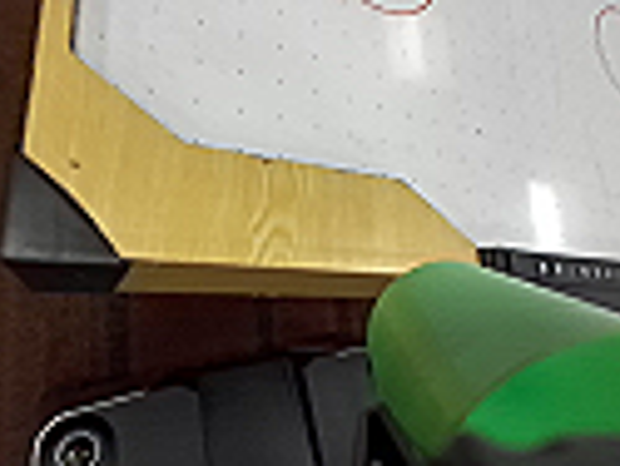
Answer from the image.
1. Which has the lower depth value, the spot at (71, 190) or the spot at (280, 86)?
The spot at (71, 190)
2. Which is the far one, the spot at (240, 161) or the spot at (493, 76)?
The spot at (493, 76)
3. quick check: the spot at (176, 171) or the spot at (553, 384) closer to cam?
The spot at (553, 384)
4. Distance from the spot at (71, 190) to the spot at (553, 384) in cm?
22 centimeters
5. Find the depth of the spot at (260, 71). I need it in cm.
30 centimeters
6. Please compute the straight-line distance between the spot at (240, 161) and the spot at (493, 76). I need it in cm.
28 centimeters
